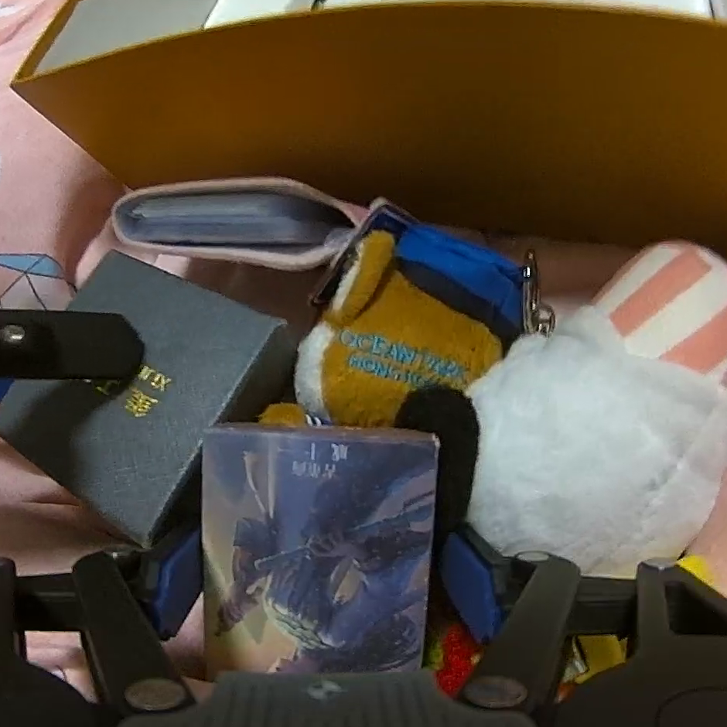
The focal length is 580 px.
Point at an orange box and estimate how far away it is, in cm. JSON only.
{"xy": [414, 99], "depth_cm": 15.9}
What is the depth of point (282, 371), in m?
0.166
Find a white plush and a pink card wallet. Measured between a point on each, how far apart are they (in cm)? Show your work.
White plush: pixel (592, 455), depth ≈ 12.2 cm
Pink card wallet: pixel (221, 224), depth ≈ 15.7 cm
Gap in the image plane ≈ 10.9 cm
Depth gap = 15.7 - 12.2 = 3.5 cm
Distance = sqrt(gap in the image plane^2 + depth gap^2) = sqrt(10.9^2 + 3.5^2) = 11.4 cm
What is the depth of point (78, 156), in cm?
25.5
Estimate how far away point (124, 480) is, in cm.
14.9
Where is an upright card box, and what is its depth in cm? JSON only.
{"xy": [317, 532], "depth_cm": 11.3}
